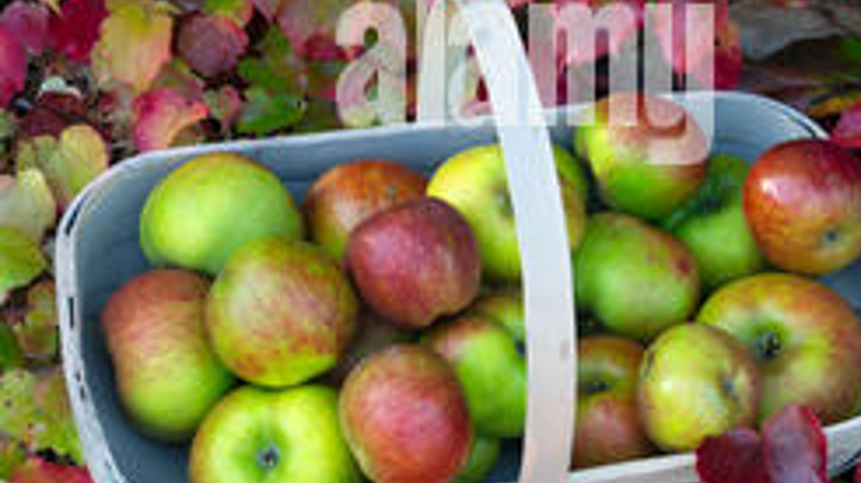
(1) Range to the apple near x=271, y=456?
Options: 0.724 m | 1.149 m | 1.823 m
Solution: 1.149 m
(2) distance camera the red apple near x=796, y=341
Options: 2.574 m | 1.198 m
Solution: 1.198 m
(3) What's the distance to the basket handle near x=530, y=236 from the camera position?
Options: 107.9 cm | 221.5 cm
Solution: 107.9 cm
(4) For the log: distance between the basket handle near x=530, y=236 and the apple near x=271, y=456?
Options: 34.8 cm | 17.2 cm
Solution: 17.2 cm
